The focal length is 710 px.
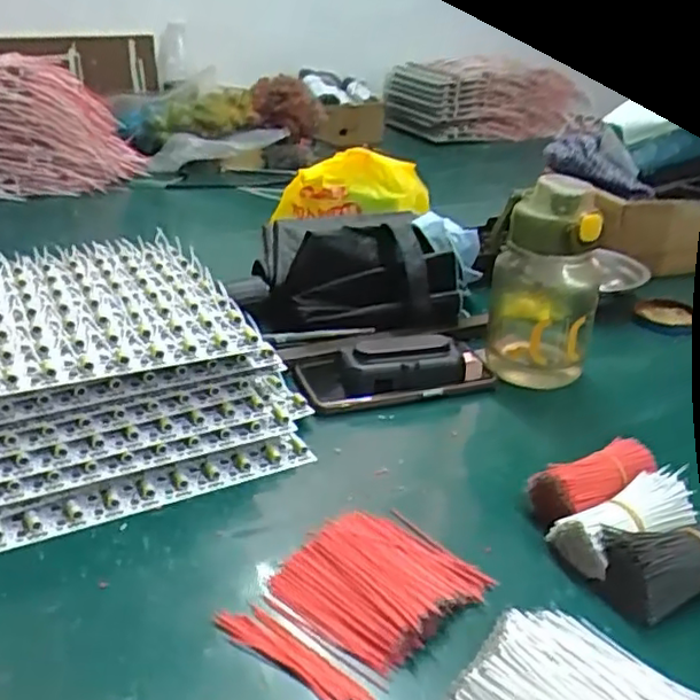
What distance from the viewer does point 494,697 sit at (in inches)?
13.01

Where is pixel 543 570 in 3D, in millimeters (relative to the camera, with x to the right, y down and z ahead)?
(115, 131, 425)

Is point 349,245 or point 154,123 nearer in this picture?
point 349,245

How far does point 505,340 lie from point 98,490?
1.209 ft

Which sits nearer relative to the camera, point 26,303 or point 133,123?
point 26,303

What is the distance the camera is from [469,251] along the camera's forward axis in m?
0.741

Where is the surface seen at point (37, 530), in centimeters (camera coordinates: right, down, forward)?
(-18.8, 10.9, 43.0)

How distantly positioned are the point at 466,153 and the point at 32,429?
3.470ft

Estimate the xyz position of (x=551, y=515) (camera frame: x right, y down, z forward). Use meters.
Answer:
(0.126, 0.104, 0.448)

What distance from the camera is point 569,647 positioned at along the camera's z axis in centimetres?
35.6

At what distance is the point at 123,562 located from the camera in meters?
0.415

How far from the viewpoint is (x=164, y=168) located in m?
1.179

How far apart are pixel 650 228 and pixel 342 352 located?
0.406 meters

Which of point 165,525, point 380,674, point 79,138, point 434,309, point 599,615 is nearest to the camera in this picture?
point 380,674

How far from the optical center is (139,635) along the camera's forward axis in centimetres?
36.9

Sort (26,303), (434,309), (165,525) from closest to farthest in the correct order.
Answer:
(165,525)
(26,303)
(434,309)

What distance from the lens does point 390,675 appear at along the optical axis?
357 mm

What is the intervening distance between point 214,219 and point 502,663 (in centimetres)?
86.8

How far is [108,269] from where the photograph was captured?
2.063 ft

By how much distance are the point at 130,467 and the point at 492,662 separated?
0.848ft

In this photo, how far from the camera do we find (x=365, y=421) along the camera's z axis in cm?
57.5

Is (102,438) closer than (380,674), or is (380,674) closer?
(380,674)

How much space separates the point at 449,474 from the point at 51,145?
85.1 cm
